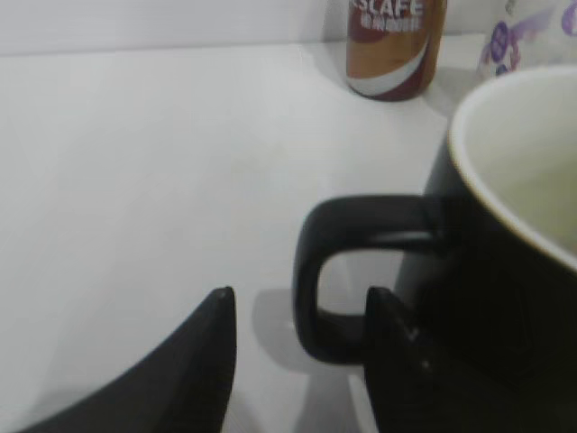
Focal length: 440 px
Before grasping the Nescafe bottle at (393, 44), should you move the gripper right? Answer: yes
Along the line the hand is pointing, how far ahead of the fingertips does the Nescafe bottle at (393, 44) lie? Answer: Roughly 16.5 cm ahead of the tips.
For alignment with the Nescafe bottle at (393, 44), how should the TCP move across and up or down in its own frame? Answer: Move the gripper 5.5 cm right and 6.8 cm up.
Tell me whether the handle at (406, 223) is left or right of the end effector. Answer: That's right.
